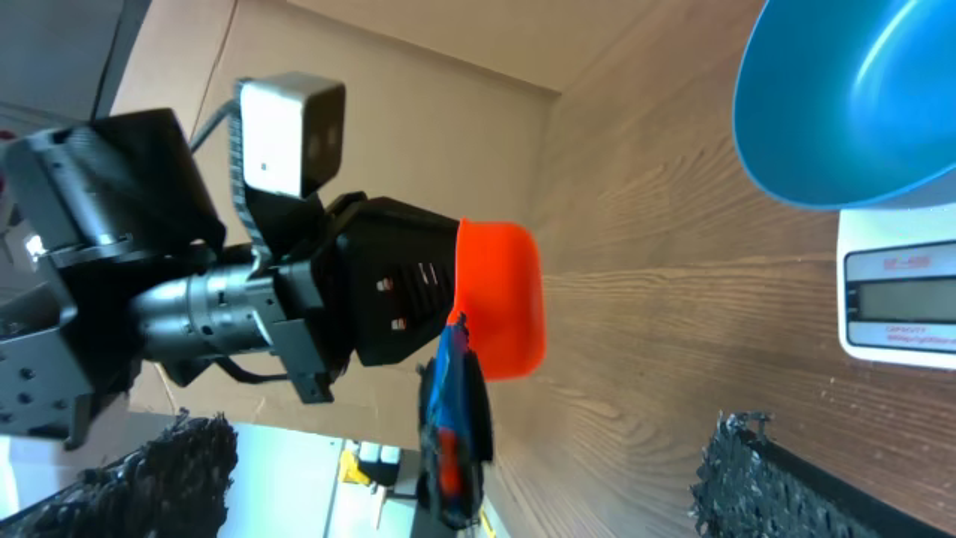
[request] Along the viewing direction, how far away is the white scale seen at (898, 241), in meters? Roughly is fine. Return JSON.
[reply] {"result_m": 0.26}
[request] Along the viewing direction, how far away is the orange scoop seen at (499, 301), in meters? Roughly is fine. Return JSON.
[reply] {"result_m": 0.17}
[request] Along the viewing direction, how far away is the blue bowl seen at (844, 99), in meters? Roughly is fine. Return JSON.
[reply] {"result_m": 0.28}
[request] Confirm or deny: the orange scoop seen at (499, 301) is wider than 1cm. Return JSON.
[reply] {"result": true}
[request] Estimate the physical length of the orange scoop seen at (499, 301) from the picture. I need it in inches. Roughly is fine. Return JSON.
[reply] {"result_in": 2}
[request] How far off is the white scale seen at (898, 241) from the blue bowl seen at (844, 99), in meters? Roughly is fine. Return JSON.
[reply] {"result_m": 0.09}
